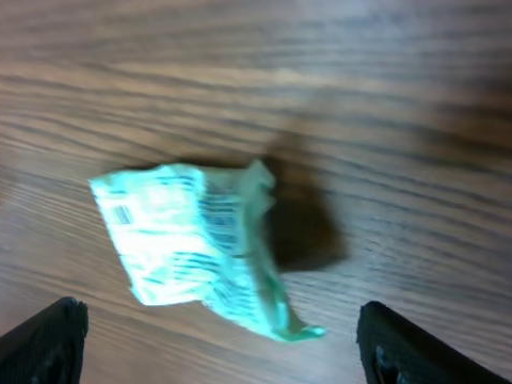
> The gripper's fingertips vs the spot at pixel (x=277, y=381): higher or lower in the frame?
The gripper's fingertips are higher in the frame.
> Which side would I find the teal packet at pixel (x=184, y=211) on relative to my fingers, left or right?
That's left.
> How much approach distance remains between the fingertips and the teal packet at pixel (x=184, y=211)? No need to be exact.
6 cm forward.
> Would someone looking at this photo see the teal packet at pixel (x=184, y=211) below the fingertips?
No.
